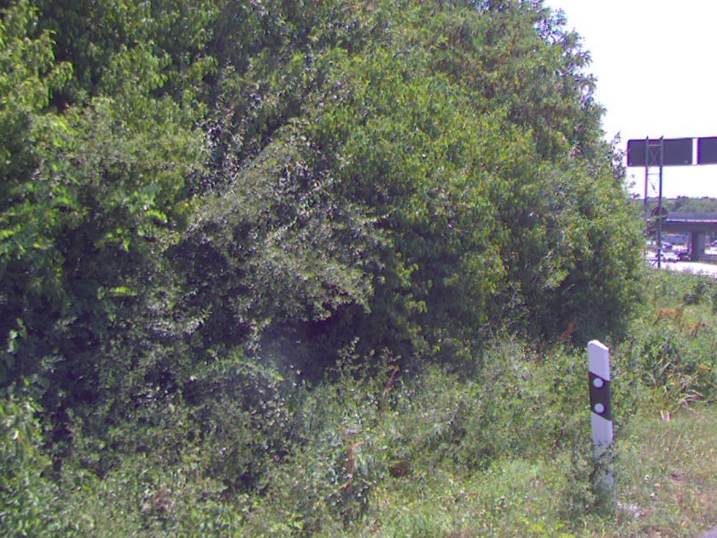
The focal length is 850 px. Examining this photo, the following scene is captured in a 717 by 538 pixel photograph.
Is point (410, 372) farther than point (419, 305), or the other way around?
point (419, 305)

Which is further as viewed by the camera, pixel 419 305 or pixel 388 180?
pixel 419 305

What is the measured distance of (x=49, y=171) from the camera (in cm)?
556

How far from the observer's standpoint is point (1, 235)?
529 cm

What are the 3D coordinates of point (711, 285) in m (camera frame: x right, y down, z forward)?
(11.93, 0.52, 30.71)

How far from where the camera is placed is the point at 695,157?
107 feet

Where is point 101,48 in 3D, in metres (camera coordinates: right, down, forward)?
(-2.21, -1.82, 7.02)

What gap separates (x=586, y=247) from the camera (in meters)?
12.8

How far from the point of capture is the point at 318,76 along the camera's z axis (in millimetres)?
9181

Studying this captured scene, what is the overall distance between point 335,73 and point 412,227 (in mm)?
1910

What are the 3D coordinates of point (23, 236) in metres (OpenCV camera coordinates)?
(-2.25, -0.21, 5.48)

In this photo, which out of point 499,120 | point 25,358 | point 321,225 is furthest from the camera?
point 499,120

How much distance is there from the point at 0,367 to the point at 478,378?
5.34 meters

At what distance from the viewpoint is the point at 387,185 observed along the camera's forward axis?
8.47m

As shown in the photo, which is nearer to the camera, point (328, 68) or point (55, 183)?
point (55, 183)

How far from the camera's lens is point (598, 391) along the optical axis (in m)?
9.20

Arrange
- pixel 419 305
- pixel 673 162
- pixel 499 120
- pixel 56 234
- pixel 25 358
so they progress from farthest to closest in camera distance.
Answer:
pixel 673 162
pixel 499 120
pixel 419 305
pixel 56 234
pixel 25 358

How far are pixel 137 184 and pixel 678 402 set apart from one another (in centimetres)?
772

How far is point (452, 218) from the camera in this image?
8.86 meters

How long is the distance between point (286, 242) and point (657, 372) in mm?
7050

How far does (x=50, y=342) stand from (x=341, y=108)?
4.12 m

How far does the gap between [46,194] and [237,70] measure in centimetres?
352

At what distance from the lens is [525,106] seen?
550 inches
